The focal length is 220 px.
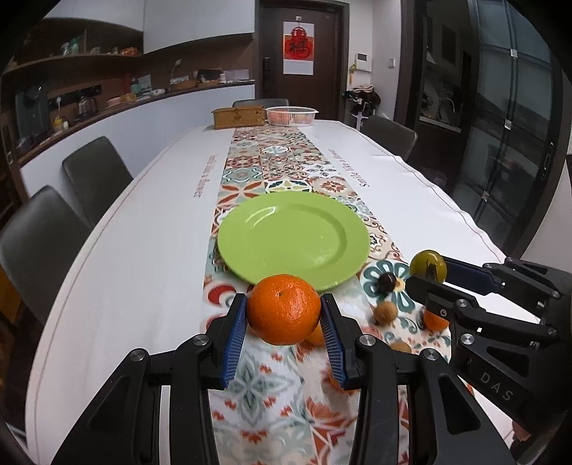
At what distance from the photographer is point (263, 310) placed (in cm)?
10.3

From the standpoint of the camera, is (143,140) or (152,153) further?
(152,153)

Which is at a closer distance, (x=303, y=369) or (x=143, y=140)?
(x=303, y=369)

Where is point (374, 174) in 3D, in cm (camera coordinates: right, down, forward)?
(24.8, -18.9, 54.5)

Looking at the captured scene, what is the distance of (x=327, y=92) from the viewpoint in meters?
2.059

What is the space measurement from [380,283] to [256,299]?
0.202 metres

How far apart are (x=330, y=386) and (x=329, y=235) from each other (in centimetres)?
22.1

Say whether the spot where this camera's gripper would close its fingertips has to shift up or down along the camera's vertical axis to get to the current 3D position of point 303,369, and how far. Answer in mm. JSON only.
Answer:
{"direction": "down", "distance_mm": 90}

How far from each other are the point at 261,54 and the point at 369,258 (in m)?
2.445

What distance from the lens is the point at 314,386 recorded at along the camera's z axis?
177 mm

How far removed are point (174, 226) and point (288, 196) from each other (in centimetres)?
21.5

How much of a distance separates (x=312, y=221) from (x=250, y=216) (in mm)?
103

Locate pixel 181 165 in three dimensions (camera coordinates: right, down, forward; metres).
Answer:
(-0.317, -0.242, 0.599)

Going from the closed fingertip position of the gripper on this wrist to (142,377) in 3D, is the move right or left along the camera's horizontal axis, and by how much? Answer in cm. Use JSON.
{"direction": "left", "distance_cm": 4.7}

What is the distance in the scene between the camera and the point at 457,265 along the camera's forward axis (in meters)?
0.121

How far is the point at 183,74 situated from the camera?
154.7 centimetres

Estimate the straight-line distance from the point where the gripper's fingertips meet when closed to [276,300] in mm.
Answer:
27

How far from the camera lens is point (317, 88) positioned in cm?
203.1

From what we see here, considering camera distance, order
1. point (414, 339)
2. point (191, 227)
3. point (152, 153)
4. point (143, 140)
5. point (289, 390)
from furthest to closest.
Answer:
1. point (152, 153)
2. point (143, 140)
3. point (191, 227)
4. point (414, 339)
5. point (289, 390)

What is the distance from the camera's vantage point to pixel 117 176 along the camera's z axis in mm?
864

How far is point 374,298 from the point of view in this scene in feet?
0.834

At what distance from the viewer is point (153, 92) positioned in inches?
57.85

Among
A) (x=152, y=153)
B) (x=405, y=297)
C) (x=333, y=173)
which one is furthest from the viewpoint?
(x=152, y=153)

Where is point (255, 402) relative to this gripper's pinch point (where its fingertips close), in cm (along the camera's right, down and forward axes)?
(-2.6, 11.4, 3.4)

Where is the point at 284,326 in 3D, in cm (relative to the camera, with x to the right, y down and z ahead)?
(0.1, 4.0, 10.0)

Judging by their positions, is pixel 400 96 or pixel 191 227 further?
pixel 400 96

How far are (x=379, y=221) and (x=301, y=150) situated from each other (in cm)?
41.2
